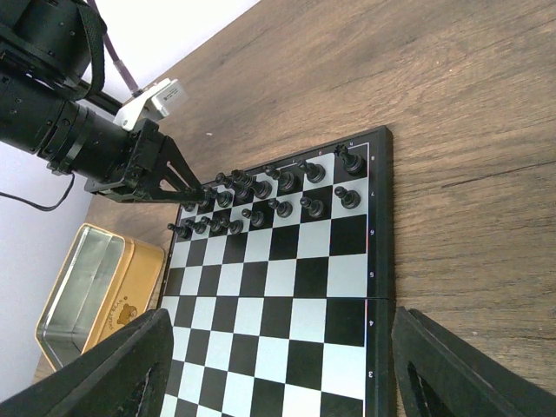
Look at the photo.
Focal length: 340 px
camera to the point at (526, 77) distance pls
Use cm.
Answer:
23.6 cm.
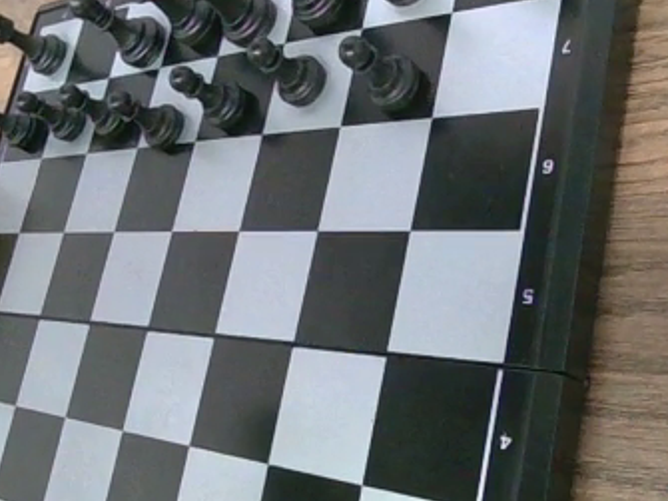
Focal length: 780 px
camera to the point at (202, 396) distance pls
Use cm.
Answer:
23.1 cm.
